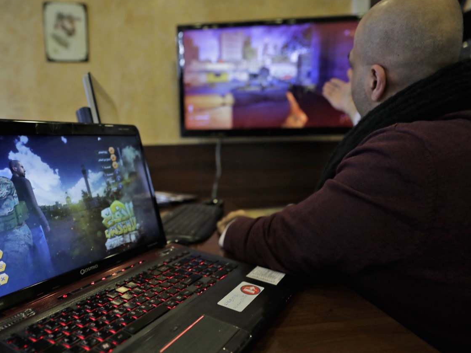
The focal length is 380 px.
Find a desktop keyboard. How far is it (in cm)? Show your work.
Pixel: (192, 222)
Edges: (165, 233), (222, 210)
Size in pixels = √((222 - 165)² + (233 - 210)²) = 61 px
Actual size ≈ 15.1 cm
Distance = focal length · actual size / size in pixels = 380 · 15.1 / 61 = 94.1 cm
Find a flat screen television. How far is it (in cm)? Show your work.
Pixel: (262, 76)
Edges: (180, 89), (348, 64)
Size in pixels = √((348 - 180)² + (89 - 64)²) = 170 px
Actual size ≈ 81.8 cm
Distance = focal length · actual size / size in pixels = 380 · 81.8 / 170 = 182.8 cm
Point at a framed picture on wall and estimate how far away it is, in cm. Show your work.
Pixel: (65, 31)
Edges: (61, 1), (70, 62)
Size in pixels = √((70 - 61)² + (62 - 1)²) = 62 px
Actual size ≈ 30.1 cm
Distance = focal length · actual size / size in pixels = 380 · 30.1 / 62 = 184.5 cm
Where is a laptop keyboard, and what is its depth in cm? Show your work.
Pixel: (121, 308)
Edges: (12, 349), (232, 264)
Size in pixels = √((232 - 12)² + (349 - 264)²) = 236 px
Actual size ≈ 34.8 cm
Distance = focal length · actual size / size in pixels = 380 · 34.8 / 236 = 56.0 cm
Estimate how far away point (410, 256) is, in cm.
61.8
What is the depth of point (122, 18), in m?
1.901
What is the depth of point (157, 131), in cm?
198.5
